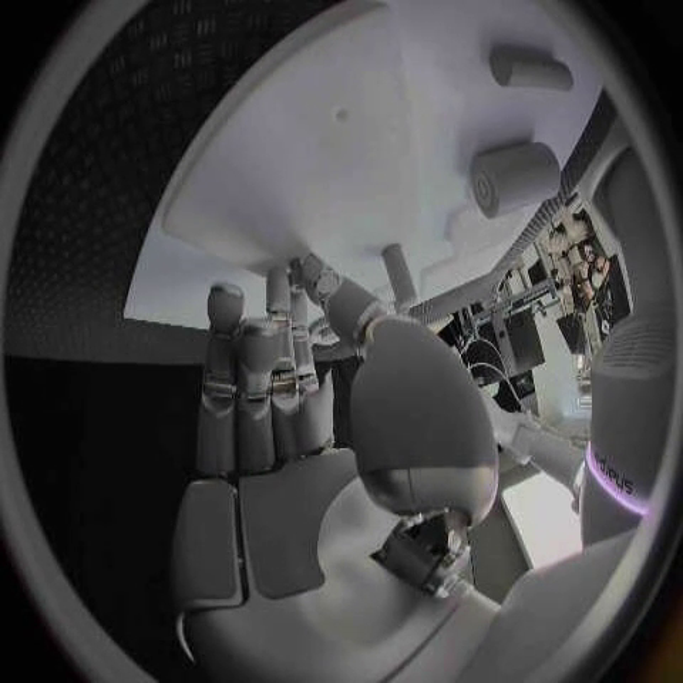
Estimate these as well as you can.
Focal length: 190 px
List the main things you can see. A grey robot hand, a white table with a pale panel and several cylinders, a robot arm with a purple light, and a cluttered room in the background.
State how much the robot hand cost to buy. I can't tell the hand's price from a photo.
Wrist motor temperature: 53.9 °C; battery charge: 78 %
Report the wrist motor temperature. 53.9 °C
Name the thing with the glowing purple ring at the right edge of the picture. Part of a robot arm
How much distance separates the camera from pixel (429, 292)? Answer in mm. That's 304 mm.
